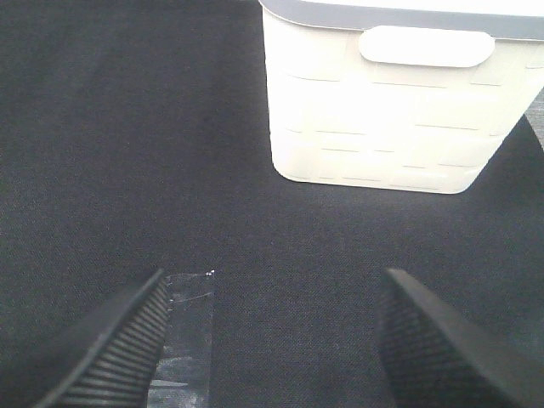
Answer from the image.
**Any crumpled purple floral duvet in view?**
No.

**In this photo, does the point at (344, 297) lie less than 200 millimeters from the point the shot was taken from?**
No.

